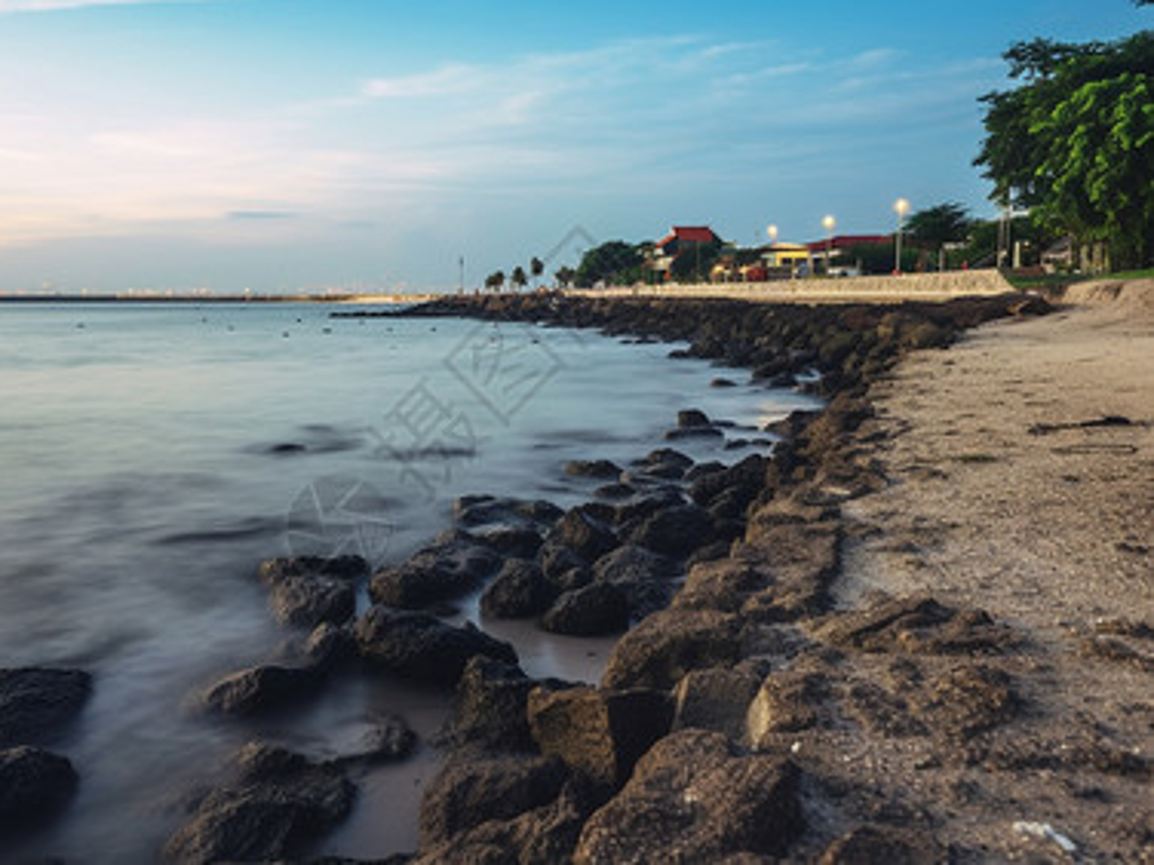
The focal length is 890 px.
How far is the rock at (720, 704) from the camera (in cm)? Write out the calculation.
Opposite edges: (673, 729), (768, 662)
True size ≈ 39.8 cm
Size in pixels = √((768 - 673)² + (729 - 662)²) = 116 px
Depth = focal length × true size / size in pixels = 890 × 39.8 / 116 = 305.4 cm
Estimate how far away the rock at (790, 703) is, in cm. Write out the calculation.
Opposite edges: (748, 711), (821, 711)
True size ≈ 24.3 cm
Size in pixels = 821 - 748 = 73 px
Depth = focal length × true size / size in pixels = 890 × 24.3 / 73 = 296.3 cm
